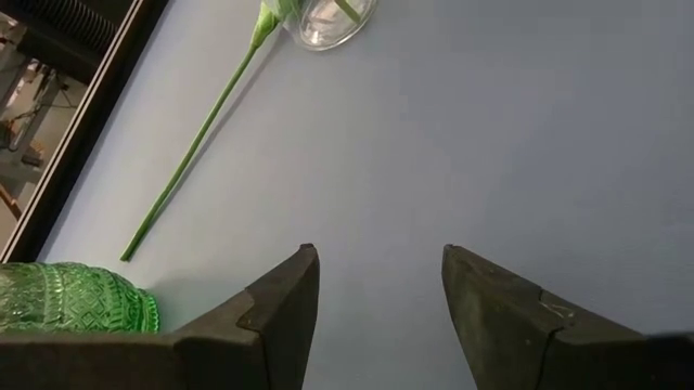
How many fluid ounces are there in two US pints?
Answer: 32 fluid ounces
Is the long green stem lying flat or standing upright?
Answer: Lying flat
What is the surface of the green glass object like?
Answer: It has a raised, embossed pattern in the glass.
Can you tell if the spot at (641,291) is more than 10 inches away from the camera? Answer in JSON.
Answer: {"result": false}
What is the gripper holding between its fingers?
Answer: Nothing
